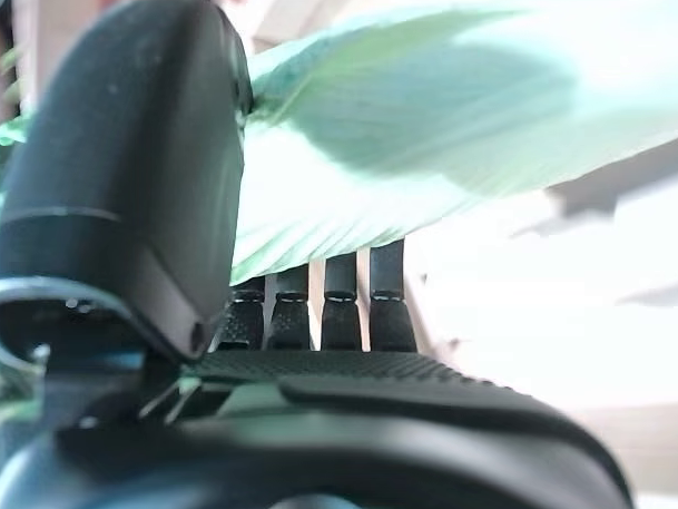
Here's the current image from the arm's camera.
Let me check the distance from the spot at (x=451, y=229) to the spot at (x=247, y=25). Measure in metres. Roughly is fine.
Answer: 0.30 m
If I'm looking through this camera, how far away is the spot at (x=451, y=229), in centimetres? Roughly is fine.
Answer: 35 cm
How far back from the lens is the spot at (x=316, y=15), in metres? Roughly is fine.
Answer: 0.36 m
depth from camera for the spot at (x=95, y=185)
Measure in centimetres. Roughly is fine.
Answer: 5 cm
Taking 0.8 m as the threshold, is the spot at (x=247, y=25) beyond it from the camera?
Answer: Nope
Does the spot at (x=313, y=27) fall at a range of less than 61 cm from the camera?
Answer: Yep
